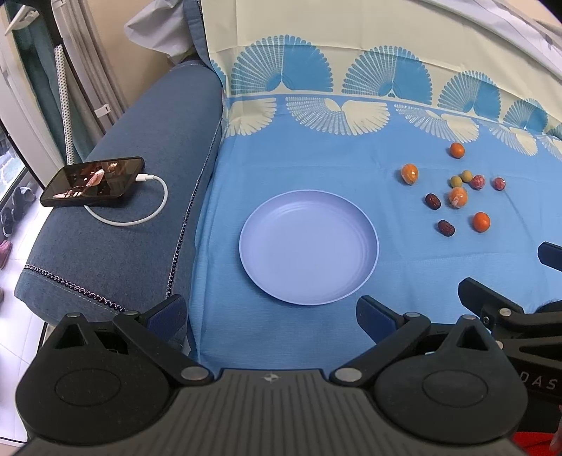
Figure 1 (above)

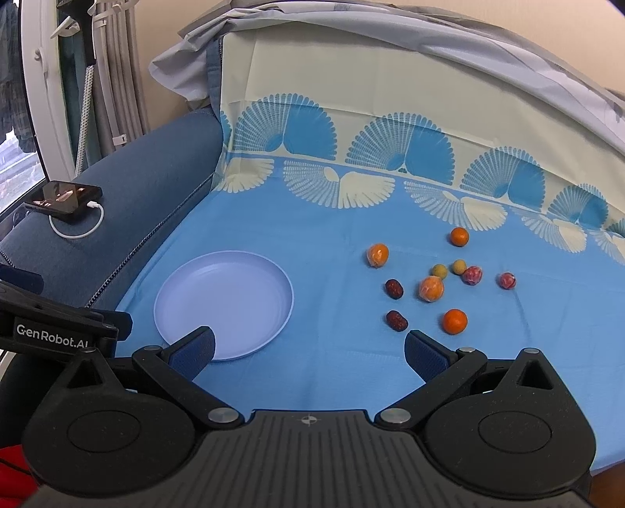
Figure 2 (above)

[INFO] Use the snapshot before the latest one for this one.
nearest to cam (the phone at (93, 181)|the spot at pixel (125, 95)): the phone at (93, 181)
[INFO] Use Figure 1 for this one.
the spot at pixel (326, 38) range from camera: 519 millimetres
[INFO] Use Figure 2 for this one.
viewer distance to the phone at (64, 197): 325 millimetres
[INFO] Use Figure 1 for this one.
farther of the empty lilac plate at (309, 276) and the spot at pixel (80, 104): the spot at pixel (80, 104)
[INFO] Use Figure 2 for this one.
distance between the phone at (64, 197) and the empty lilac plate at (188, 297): 263 millimetres
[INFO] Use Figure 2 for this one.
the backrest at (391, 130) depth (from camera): 644 millimetres
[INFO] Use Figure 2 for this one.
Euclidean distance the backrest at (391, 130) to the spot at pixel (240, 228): 430 millimetres
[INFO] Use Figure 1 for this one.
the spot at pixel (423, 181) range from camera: 456 millimetres
